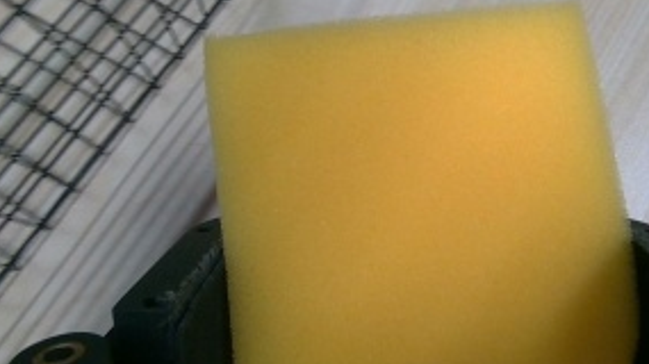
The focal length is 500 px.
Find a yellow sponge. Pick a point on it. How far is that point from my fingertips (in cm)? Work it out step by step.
Where the fingertips would meet: pixel (420, 244), depth ≈ 11.4 cm
Yellow sponge: pixel (426, 237), depth ≈ 7.9 cm
Ahead = object depth - fingertip depth = 7.9 - 11.4 = -3.5 cm
Right of the fingertips ≈ -0.2 cm
Down from the fingertips ≈ -0.3 cm
Total distance = √(ahead² + right² + down²) = √((-3.5)² + (-0.2)² + (-0.3)²) = 3.5 cm
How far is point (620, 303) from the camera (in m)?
0.08
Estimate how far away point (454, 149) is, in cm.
8.1
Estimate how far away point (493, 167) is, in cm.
8.1
